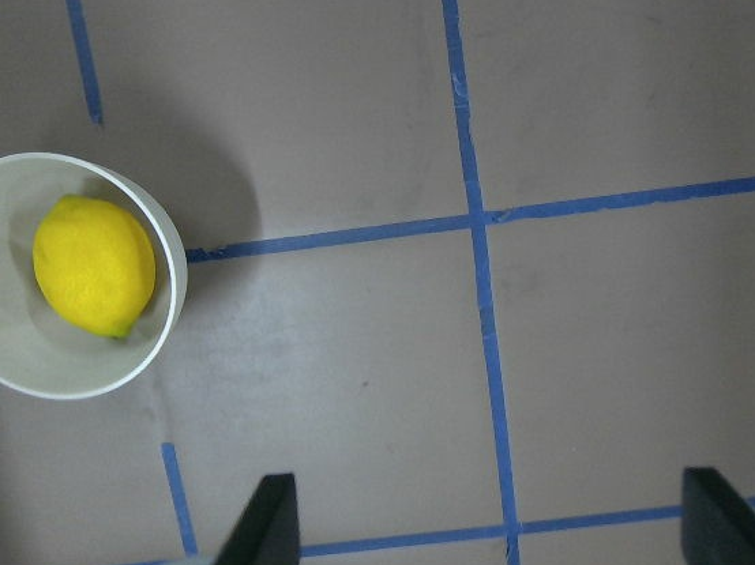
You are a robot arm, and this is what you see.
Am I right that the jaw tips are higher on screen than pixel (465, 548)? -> Yes.
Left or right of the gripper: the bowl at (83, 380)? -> I'd say left.
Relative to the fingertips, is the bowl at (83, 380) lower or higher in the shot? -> In the shot, the bowl at (83, 380) appears higher than the fingertips.
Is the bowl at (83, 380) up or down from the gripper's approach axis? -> The gripper should go down.
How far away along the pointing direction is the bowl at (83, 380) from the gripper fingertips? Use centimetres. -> Estimated 23.6 centimetres.
